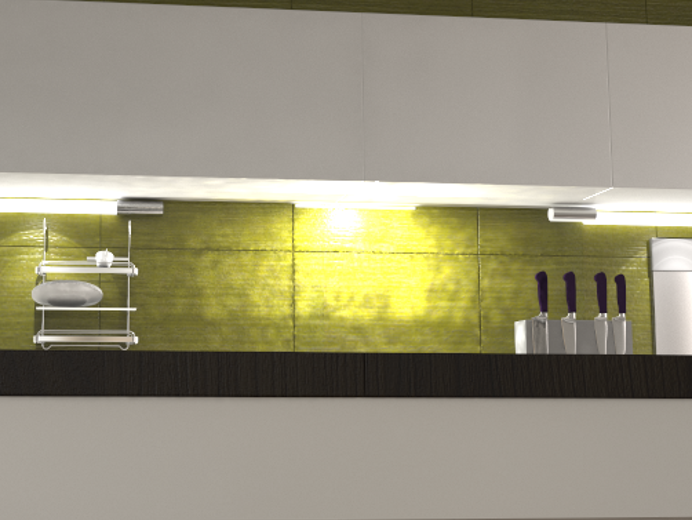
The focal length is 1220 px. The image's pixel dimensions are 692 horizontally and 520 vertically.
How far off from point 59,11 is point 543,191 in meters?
1.31

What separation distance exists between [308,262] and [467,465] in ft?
6.18

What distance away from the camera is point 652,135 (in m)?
3.23

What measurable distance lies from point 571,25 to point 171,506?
7.13ft

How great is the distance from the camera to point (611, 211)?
3.55m

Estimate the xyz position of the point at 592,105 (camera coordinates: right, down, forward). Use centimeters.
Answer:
(62, -39, 321)

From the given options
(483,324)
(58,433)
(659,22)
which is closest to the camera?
(58,433)

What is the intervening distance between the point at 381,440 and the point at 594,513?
0.27 meters

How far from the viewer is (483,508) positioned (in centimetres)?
148

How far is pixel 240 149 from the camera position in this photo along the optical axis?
298 cm

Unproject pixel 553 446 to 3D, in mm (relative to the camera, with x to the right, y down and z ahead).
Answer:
(247, 223, 1505)

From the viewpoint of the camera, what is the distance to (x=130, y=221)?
319 centimetres

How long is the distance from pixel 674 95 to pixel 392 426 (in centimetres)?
206

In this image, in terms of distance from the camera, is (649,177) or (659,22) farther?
(659,22)

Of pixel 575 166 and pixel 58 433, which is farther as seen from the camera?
pixel 575 166

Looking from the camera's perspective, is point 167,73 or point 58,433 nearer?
point 58,433

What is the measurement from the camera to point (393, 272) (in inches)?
133

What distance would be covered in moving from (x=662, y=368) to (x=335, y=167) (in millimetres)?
1586

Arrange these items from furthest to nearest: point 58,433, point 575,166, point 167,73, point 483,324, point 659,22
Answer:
point 659,22 > point 483,324 > point 575,166 > point 167,73 > point 58,433

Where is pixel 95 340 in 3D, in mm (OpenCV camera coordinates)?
(-636, 204, 3065)

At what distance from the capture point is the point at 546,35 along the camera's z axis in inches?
126

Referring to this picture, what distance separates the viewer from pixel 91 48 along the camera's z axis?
2.93 metres

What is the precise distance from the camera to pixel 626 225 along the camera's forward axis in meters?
3.55
